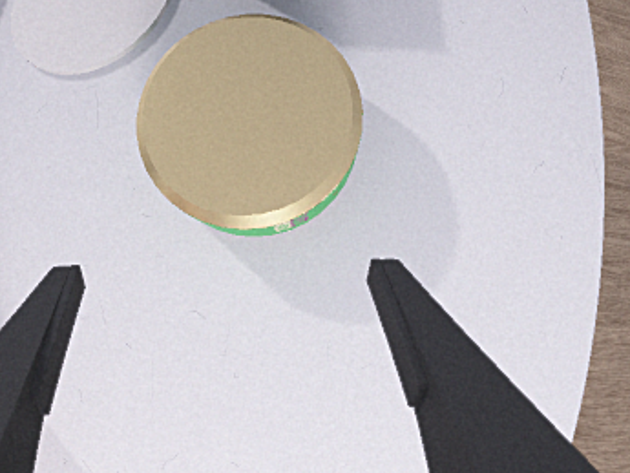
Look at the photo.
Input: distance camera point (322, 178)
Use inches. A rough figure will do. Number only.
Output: 6
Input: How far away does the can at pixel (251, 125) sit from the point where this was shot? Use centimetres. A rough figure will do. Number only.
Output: 16
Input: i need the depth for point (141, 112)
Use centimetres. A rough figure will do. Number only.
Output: 16
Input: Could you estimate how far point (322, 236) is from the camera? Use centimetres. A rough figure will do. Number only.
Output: 19
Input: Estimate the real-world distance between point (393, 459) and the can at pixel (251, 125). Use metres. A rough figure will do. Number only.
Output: 0.15
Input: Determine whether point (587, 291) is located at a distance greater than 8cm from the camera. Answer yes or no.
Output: yes
